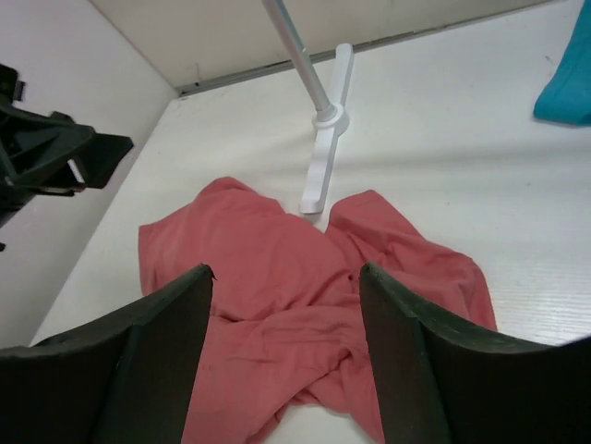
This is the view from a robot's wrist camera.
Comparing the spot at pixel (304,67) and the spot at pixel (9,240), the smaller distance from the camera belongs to the spot at pixel (304,67).
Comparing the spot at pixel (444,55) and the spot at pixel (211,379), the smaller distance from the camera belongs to the spot at pixel (211,379).
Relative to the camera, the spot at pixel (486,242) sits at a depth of 15.6 inches.
